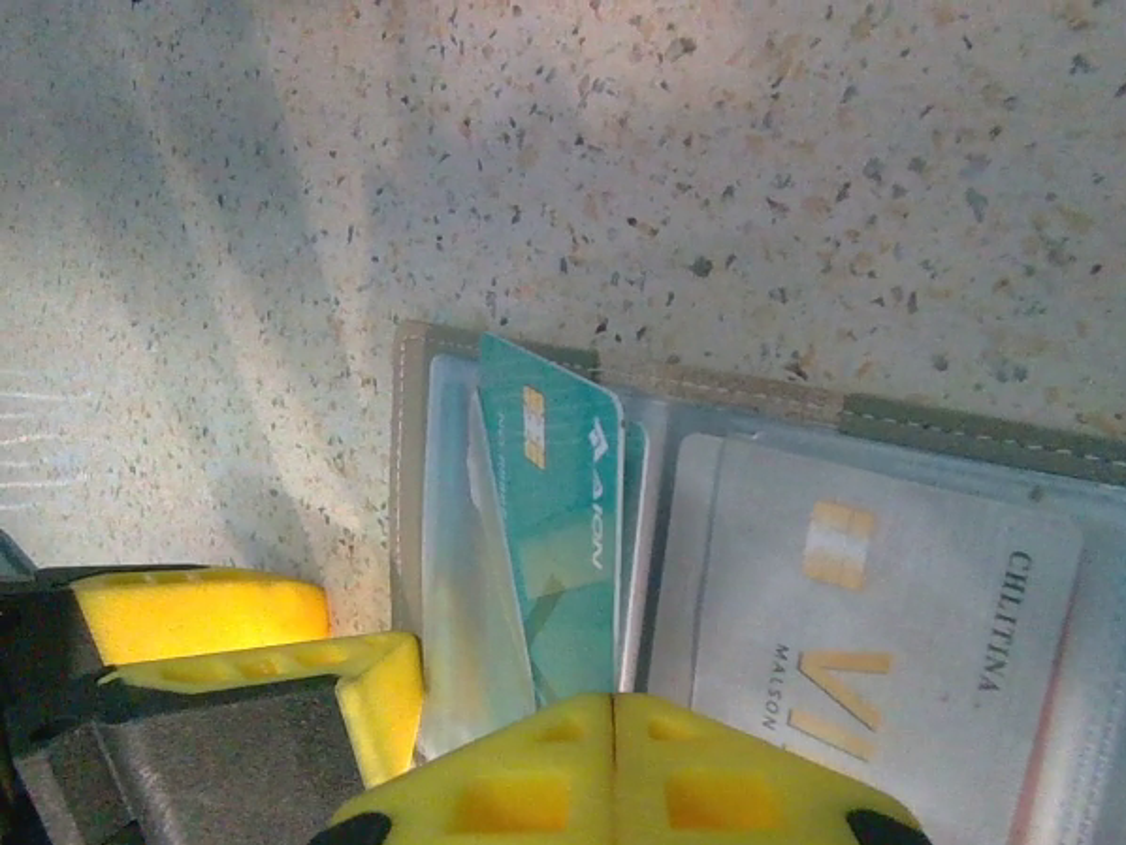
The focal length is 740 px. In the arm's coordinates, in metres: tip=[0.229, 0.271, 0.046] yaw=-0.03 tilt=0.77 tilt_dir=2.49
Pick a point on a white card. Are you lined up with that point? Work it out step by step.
White card: pixel (885, 659)
Going straight down, the gripper lands at: (722, 677)
Offset right in the image ≈ 0.024 m
Offset up in the image ≈ 0.007 m
Image right, in the arm's axes = (cos(yaw), sin(yaw)) = (cos(-0.03), sin(-0.03)) = (1.000, -0.030)
Image up, in the arm's axes = (-sin(yaw), cos(yaw)) = (0.030, 1.000)
Move = offset right * image right + offset up * image up = 0.024 * (1.000, -0.030) + 0.007 * (0.030, 1.000) = (0.024, 0.006) m
New position = tip + move = (0.229, 0.271) + (0.024, 0.006) = (0.253, 0.277) m
Length of the move = sqrt(0.024^2 + 0.006^2) = 0.025 m
Lined up (within 0.02 m)? 0.025 >= 0.02, so no
